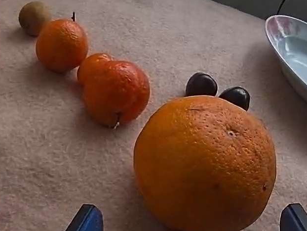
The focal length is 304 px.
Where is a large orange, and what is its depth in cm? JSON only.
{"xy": [205, 165], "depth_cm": 12.4}
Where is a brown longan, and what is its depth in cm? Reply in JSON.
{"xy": [34, 18], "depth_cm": 19.8}
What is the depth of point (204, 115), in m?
0.138
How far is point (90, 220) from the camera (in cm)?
10.3
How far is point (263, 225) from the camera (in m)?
0.177
